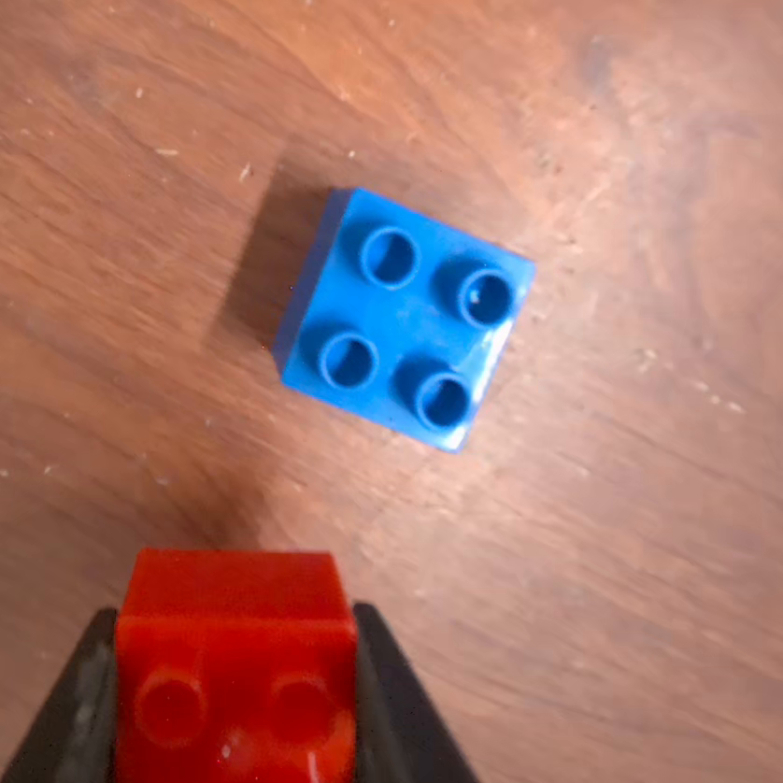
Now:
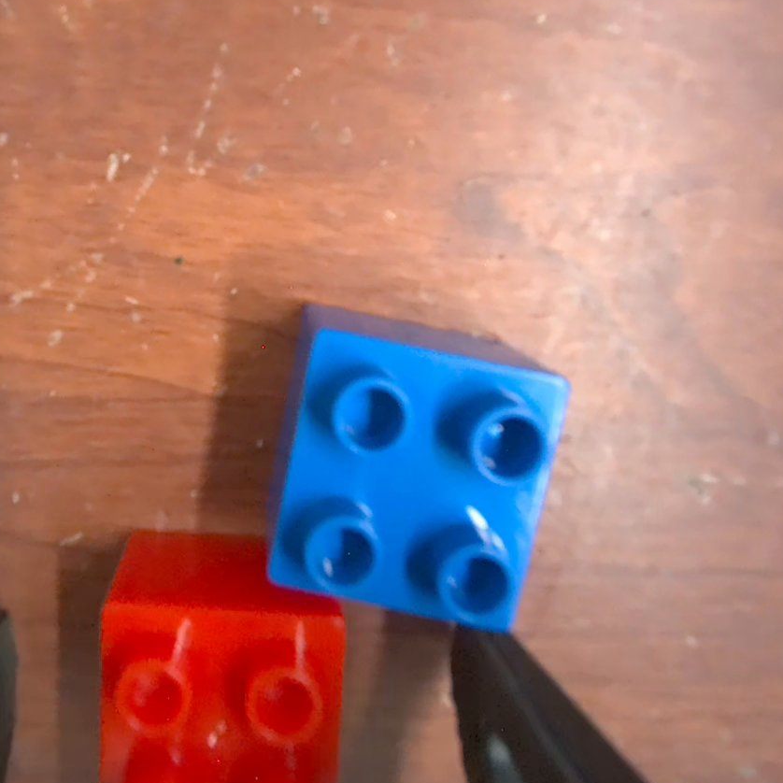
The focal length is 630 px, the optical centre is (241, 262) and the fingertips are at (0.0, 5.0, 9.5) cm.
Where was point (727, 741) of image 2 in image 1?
[571, 559]
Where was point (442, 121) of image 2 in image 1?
out of view
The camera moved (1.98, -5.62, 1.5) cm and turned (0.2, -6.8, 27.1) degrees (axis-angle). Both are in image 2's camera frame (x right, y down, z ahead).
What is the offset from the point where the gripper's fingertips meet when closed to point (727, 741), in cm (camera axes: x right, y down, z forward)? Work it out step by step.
Match in image 1: (571, 559)
Lens distortion: small
Corrected for the turn = (571, 559) rotated by (-0.2, 6.8, -27.1) degrees = (784, 370)
Disparity in y = 370 - 741 = -371 px
Pixels from centre = 370 - 262 = 108 px
Depth = (focal length × move down - pixels from centre × move ahead) / disparity = (630 × (-5.62) - 108 × 1.5) / (-371) = (-3540.6 - 162) / (-371) = -3702.6 / (-371) = 10.0 cm
Right of the camera ≈ 7.7 cm
Down from the camera ≈ 7.1 cm
Offset = (right, down, depth) - fingertips = (7.7, 7.1, 10.0) - (0.0, 5.0, 9.5) = (7.7, 2.1, 0.5) cm
Would closing now pinch that exact spot? no
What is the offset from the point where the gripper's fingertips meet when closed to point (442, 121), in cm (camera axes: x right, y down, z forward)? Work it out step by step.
Match in image 1: out of view, so can't triangulate
Depth ≈ 9.3 cm
Right of the camera = (x - centre x) × depth / focal length = (442 - 241) × 9.3 / 630 = 3.0 cm
Down from the camera = (y - centre y) × depth / focal length = (121 - 262) × 9.3 / 630 = -2.1 cm
Offset = (right, down, depth) - fingertips = (3.0, -2.1, 9.3) - (0.0, 5.0, 9.5) = (3.0, -7.1, -0.2) cm
Would closing now pinch that exact spot? no
